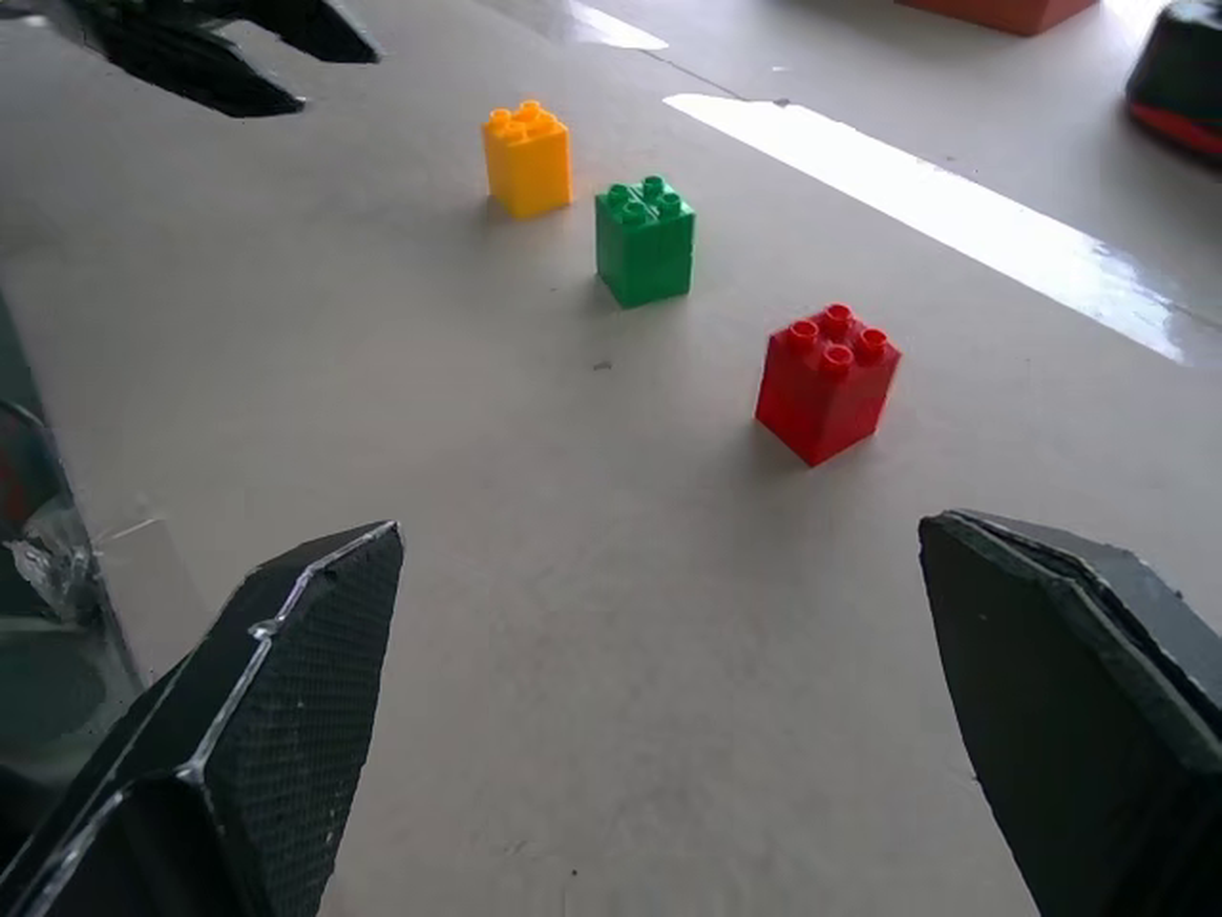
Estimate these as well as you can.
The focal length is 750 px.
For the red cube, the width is 5 cm.
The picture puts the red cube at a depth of 23 cm.
